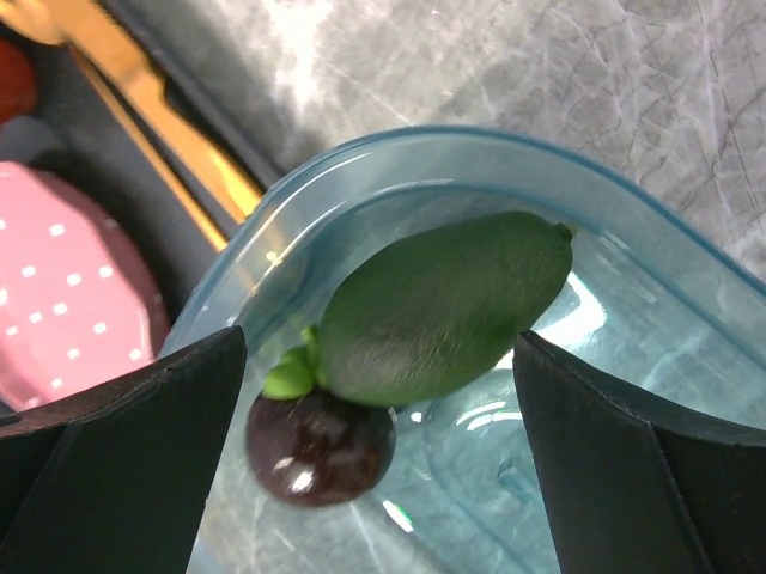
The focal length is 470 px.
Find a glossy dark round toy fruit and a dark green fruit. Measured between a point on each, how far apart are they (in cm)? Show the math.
Glossy dark round toy fruit: pixel (320, 449), depth ~ 18.2 cm
Dark green fruit: pixel (439, 304), depth ~ 14.7 cm
Offset in the image plane ~ 7.2 cm
Depth offset = 18.2 - 14.7 = 3.5 cm
Distance = sqrt(offset in the image plane**2 + depth offset**2) = sqrt(7.2**2 + 3.5**2) = 8.0 cm
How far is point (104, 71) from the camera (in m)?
0.22
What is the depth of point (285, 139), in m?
0.21
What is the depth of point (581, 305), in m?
0.18
